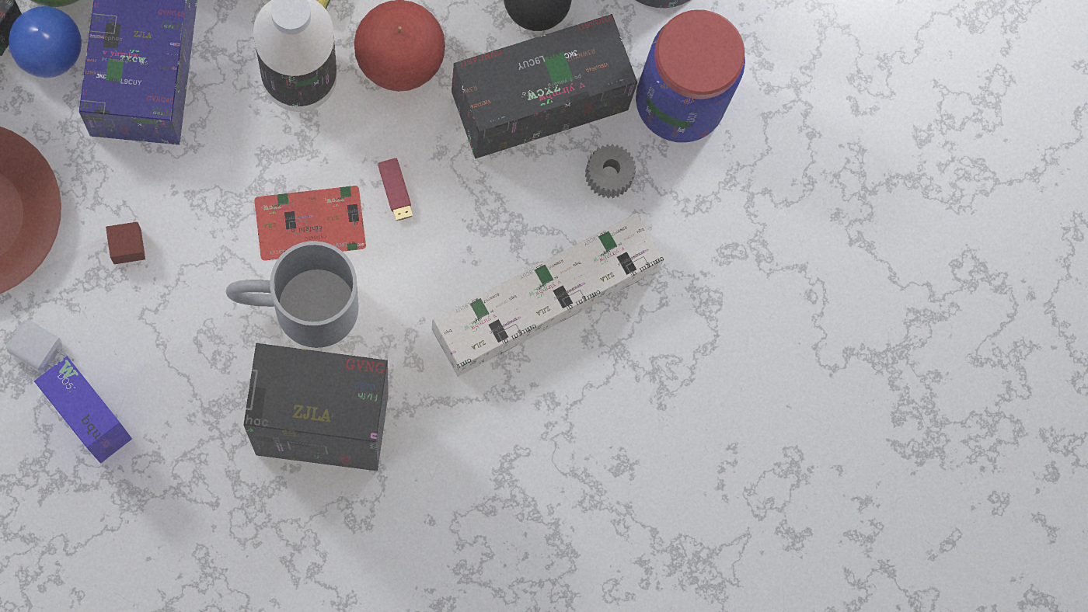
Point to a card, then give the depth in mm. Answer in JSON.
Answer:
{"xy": [309, 220], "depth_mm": 1832}

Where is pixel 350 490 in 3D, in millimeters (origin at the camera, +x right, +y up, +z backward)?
(-155, -147, -1788)

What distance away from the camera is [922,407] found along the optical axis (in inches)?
72.17

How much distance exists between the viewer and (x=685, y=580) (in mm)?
1791

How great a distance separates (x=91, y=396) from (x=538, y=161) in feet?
1.366

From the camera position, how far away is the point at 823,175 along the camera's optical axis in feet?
6.134

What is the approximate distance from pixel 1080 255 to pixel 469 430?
0.531 m

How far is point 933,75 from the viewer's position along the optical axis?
1.895 metres

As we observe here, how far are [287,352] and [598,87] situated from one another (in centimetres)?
34.3

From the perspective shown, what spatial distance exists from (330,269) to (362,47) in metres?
0.181

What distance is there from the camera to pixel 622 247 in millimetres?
1804

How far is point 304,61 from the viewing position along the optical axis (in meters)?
1.739

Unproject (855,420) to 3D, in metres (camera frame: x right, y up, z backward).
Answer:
(0.254, -0.093, -1.827)

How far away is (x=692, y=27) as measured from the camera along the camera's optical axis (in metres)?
1.752

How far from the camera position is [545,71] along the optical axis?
179.2 centimetres
